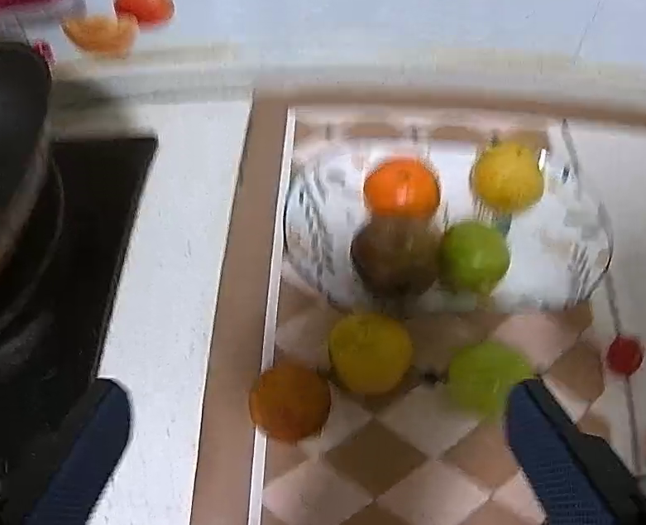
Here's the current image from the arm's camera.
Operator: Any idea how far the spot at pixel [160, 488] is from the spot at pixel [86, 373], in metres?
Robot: 0.110 metres.
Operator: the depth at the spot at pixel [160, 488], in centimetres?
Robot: 32.9 centimetres.
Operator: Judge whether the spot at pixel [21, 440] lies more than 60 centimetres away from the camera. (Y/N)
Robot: N.
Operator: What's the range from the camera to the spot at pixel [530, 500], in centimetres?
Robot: 31.7 centimetres.
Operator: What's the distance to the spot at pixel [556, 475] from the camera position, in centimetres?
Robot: 8.3 centimetres.
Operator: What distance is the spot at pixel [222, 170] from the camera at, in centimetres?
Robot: 46.9 centimetres.
